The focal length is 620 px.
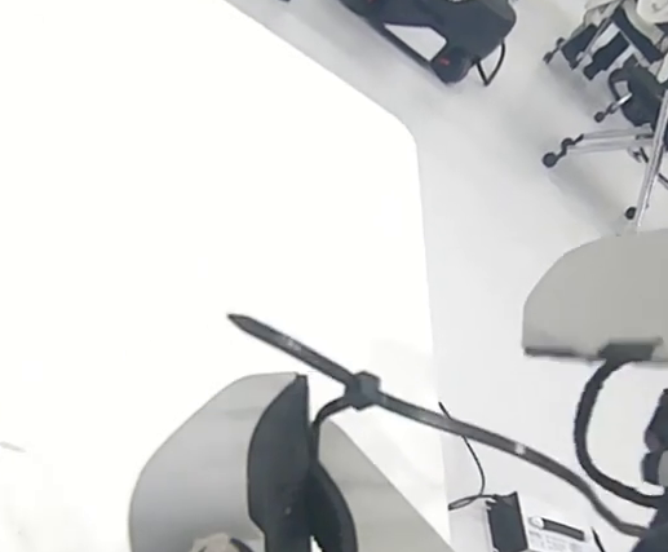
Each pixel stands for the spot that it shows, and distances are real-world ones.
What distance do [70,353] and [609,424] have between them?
6.619ft

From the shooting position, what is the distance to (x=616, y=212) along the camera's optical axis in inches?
117.09

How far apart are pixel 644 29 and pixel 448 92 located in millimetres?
1286

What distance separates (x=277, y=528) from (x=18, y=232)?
0.263m

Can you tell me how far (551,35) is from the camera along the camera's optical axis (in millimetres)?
3902

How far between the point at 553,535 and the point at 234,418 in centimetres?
136.6

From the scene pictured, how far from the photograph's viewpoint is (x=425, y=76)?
264.4cm

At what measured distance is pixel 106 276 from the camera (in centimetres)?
32.5

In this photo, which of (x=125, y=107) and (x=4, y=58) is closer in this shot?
(x=4, y=58)

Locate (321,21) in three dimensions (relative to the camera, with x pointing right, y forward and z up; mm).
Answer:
(-50, 2385, 868)

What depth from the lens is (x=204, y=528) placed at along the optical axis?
0.087 metres

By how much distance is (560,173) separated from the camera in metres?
2.858

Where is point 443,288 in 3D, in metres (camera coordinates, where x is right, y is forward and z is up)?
(0.319, 1.857, -0.041)

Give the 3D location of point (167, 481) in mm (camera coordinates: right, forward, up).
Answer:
(-26, 92, -32)

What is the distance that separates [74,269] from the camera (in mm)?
316

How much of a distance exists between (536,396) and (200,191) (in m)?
1.587

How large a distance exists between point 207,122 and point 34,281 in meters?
0.207

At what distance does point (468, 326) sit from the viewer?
5.933ft

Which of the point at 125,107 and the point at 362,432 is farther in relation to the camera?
the point at 125,107

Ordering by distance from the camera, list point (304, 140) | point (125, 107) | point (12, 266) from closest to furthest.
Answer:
point (12, 266) < point (125, 107) < point (304, 140)

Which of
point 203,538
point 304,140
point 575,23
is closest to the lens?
point 203,538

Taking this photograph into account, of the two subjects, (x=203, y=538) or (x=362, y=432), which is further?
(x=362, y=432)

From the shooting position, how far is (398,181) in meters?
0.577
